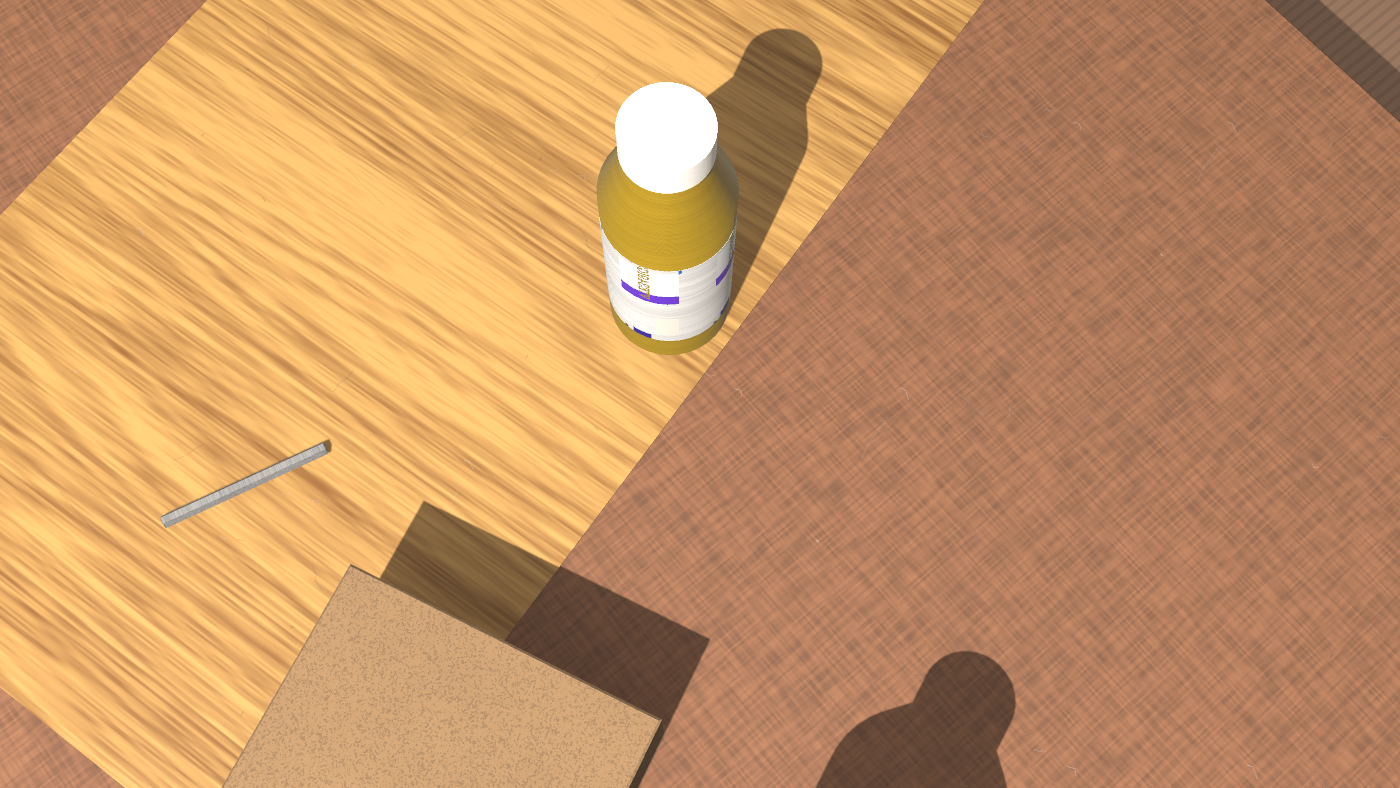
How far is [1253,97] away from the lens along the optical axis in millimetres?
568

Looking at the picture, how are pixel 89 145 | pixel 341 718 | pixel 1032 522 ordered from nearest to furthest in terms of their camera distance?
pixel 341 718 < pixel 1032 522 < pixel 89 145

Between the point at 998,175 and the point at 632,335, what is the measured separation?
16.0 cm

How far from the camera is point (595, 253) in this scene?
542mm

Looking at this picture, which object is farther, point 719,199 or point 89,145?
point 89,145

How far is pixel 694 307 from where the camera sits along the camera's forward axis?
1.604ft

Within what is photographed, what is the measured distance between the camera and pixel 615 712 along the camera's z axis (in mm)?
438

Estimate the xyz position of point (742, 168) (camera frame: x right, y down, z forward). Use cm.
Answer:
(1.7, -8.9, 55.4)

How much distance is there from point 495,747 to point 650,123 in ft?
0.64

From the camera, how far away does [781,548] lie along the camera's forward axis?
19.94 inches

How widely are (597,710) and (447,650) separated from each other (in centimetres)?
5.1

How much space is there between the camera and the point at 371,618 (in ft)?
1.47

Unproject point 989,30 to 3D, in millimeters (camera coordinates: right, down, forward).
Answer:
(118, -149, 577)

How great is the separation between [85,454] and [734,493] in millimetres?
237

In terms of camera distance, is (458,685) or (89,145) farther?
(89,145)

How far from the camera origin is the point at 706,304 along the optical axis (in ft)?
1.62

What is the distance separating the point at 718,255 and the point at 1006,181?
0.504 feet

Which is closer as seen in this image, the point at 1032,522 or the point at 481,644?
the point at 481,644

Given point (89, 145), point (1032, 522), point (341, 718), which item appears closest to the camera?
point (341, 718)

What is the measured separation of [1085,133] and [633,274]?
0.21 meters

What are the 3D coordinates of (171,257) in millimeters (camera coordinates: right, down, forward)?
(-202, -52, 539)

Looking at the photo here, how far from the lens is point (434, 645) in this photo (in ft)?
1.46

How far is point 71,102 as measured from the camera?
1.840ft
